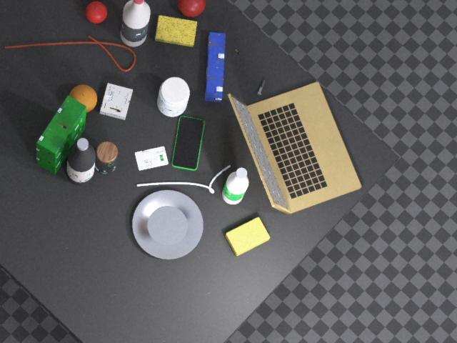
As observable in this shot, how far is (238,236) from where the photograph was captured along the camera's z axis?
4886 mm

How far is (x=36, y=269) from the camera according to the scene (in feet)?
15.867

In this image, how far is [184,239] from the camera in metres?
4.896

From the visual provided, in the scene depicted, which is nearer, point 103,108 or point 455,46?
point 103,108

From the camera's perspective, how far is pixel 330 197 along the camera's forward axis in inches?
195.53

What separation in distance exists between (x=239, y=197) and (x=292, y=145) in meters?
0.242

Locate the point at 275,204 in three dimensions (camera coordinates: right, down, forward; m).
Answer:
(0.130, 0.091, 4.765)

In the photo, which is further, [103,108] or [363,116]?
[363,116]

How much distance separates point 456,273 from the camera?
5.797 m

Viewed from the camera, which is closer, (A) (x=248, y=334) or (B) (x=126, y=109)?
(B) (x=126, y=109)

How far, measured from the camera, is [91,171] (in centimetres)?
481.0

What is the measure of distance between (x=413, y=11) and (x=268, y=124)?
1.220m

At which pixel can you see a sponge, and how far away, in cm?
[176,31], 503.2 cm

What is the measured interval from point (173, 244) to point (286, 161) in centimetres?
40.5

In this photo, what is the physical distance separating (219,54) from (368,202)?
105.0cm

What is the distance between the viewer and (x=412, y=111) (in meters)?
5.929

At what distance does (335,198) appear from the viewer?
4.980 meters

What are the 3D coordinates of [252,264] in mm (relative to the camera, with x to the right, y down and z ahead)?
(67, 260, 4904)
